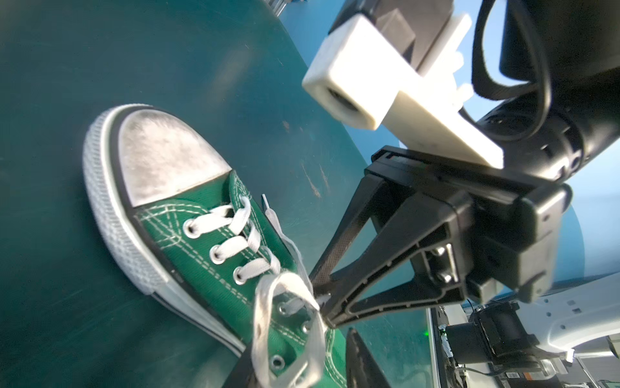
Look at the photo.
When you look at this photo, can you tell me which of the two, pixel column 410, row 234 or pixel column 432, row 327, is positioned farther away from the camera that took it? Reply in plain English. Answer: Pixel column 432, row 327 is more distant.
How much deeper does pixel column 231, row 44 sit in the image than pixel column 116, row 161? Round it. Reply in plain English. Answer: Estimated 19 cm.
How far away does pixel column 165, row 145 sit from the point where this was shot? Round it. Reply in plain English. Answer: About 12 cm from the camera.
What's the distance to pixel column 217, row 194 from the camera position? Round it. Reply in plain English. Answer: Pixel column 217, row 194 sits about 13 cm away.
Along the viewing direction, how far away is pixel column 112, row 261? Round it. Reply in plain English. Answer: Somewhere near 11 cm.
